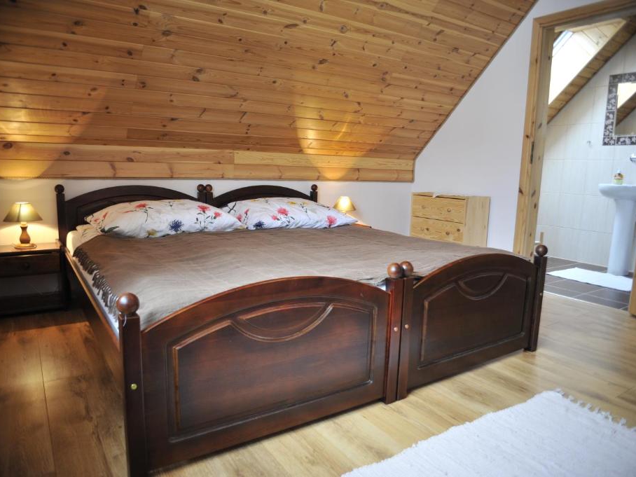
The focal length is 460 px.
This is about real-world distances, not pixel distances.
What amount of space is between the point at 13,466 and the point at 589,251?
5341 mm

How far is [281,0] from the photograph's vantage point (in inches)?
107

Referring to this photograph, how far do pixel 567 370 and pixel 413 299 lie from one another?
105 centimetres

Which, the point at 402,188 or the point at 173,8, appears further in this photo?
the point at 402,188

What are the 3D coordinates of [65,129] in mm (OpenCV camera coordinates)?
(-1681, -723, 3043)

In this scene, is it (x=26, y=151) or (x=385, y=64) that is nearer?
(x=26, y=151)

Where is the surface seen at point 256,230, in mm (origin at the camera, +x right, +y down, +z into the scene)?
(-443, -60, 3268)

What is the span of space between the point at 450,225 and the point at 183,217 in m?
2.57

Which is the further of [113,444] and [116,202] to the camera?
[116,202]

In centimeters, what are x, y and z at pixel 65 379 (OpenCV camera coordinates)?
(-118, 66, 214)

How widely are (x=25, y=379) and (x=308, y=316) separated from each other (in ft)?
4.72

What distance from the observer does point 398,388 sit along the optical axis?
201 centimetres

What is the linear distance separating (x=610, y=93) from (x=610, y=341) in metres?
3.07

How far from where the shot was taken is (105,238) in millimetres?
2721

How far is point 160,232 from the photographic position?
9.43 ft

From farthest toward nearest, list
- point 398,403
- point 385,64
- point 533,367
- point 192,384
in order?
point 385,64, point 533,367, point 398,403, point 192,384

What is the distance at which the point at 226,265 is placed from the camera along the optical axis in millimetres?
2064

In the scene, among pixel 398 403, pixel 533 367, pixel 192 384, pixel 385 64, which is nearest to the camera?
pixel 192 384

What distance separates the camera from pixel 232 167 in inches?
152

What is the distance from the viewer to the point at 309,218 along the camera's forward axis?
3.46 metres

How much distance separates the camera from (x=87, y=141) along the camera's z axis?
3207 mm

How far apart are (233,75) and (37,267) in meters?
1.80

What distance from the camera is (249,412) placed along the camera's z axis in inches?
63.9
